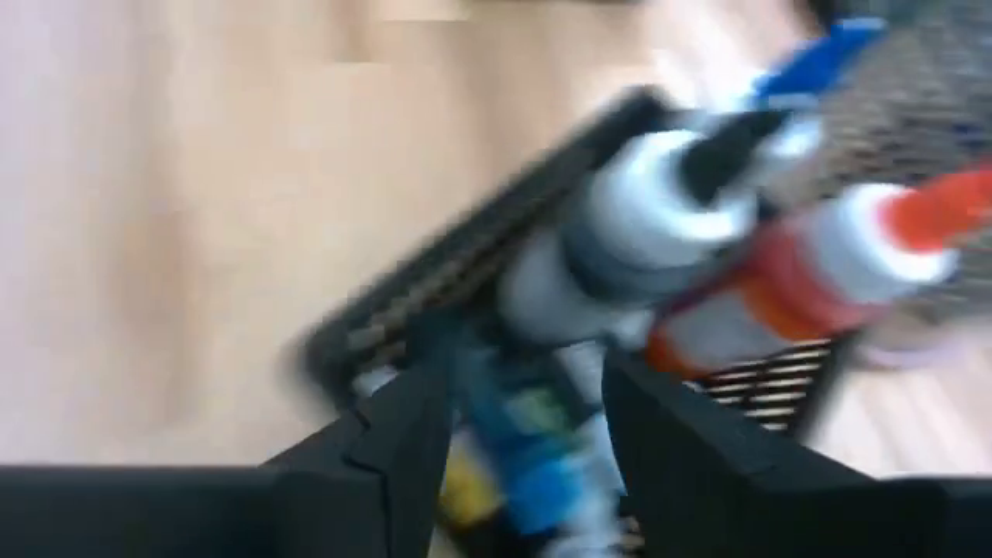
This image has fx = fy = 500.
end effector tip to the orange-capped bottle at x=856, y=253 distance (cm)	7.8
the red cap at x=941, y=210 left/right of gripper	right
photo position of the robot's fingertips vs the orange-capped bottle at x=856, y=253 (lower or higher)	lower
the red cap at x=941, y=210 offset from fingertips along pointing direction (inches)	0.3
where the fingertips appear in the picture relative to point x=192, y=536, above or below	above
